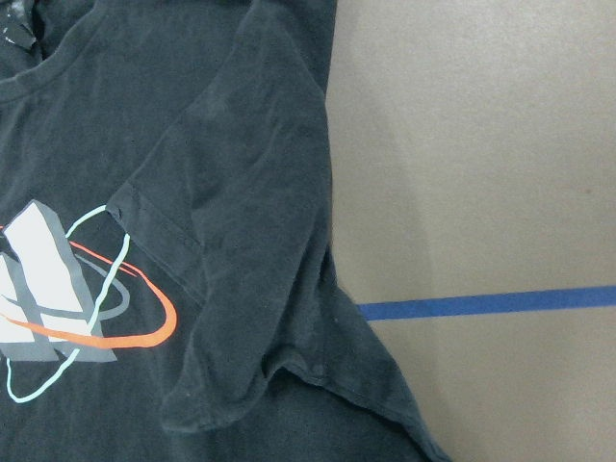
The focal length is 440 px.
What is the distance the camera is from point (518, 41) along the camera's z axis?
233mm

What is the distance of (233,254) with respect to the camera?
234 mm

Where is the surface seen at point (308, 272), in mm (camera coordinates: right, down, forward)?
(0, 23, 236)

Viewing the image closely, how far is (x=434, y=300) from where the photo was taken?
239 millimetres

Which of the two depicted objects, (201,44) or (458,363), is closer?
(458,363)

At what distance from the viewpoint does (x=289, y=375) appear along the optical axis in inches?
9.80

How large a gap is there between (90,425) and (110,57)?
25.0 centimetres

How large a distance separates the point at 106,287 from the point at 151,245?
0.045m

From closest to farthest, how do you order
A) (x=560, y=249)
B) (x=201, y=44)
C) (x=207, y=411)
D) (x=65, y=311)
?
(x=207, y=411)
(x=560, y=249)
(x=201, y=44)
(x=65, y=311)

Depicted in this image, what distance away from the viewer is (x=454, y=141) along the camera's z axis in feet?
0.786

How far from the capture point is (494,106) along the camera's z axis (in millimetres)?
235

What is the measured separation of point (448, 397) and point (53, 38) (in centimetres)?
35.3

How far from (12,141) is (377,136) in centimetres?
26.7

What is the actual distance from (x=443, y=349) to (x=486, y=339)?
0.023 meters

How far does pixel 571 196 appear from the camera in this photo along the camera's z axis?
0.731 ft

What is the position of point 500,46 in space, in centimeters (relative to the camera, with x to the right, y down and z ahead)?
(10.1, -9.7, 23.5)

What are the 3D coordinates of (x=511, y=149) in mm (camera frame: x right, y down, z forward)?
(105, -42, 232)

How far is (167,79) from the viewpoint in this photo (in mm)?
291

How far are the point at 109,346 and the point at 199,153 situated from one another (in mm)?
142

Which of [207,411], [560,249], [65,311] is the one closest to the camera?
[207,411]

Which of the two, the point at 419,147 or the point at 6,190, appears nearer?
the point at 419,147

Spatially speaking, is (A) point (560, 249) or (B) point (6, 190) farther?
(B) point (6, 190)

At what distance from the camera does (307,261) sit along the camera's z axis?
0.767 ft
